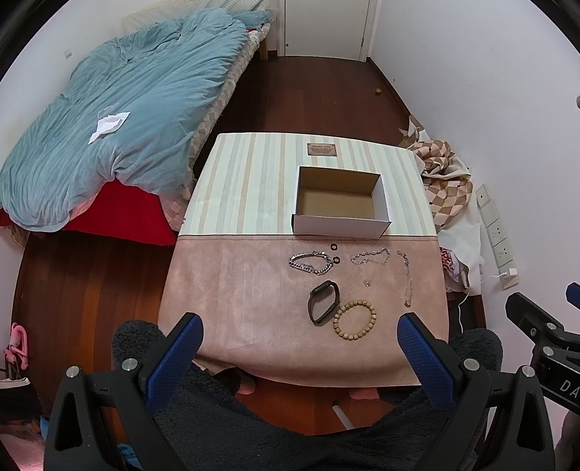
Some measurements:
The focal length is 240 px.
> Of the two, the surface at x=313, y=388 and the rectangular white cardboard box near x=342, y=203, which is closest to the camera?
The rectangular white cardboard box near x=342, y=203.
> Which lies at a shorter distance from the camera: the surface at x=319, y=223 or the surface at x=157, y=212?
The surface at x=319, y=223.
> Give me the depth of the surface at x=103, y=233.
0.729m.
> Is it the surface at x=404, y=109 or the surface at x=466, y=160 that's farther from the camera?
The surface at x=404, y=109.
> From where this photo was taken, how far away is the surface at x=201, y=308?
0.401m.
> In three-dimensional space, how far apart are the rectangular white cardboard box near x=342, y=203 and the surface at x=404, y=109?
1.448m.
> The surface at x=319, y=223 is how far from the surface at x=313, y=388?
0.606m.
